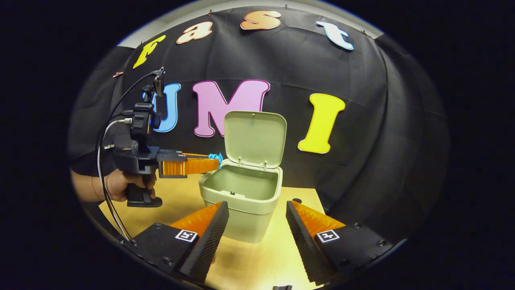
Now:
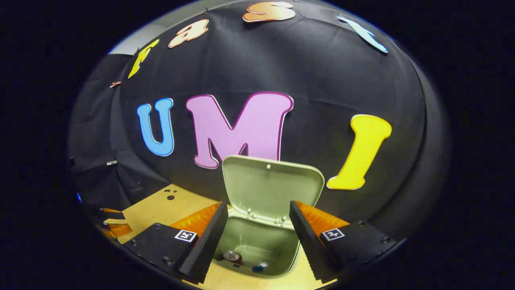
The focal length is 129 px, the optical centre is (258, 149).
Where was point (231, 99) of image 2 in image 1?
[227, 84]
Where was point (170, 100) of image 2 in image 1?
[178, 84]
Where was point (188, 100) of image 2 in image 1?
[195, 84]
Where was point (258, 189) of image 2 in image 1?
[246, 134]
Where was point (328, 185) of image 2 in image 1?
[299, 147]
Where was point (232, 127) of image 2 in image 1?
[228, 102]
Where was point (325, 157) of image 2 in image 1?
[294, 124]
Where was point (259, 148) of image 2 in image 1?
hidden
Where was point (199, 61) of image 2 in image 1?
[205, 56]
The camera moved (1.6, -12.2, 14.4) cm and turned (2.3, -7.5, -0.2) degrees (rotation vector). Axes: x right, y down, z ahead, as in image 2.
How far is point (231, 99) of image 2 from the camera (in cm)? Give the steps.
In image 1: (227, 84)
Lens distortion: too large to triangulate
Estimated depth ≈ 33.7 cm
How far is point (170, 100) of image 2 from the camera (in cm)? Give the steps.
In image 1: (178, 84)
Lens distortion: too large to triangulate
Estimated depth ≈ 37.9 cm
